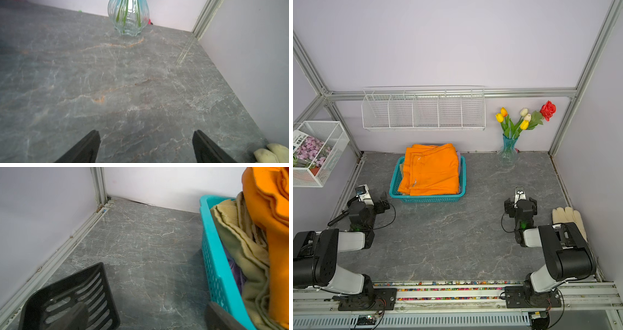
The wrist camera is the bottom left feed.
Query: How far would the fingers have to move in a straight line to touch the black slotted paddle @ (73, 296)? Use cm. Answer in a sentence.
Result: The black slotted paddle @ (73, 296) lies roughly 15.2 cm from the fingertips.
